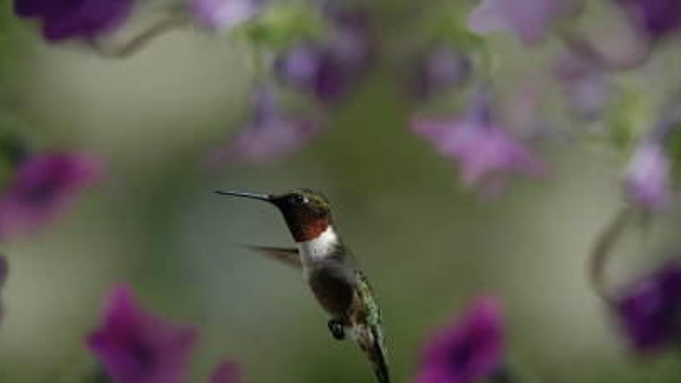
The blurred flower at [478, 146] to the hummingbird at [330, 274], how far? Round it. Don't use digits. seventeen centimetres
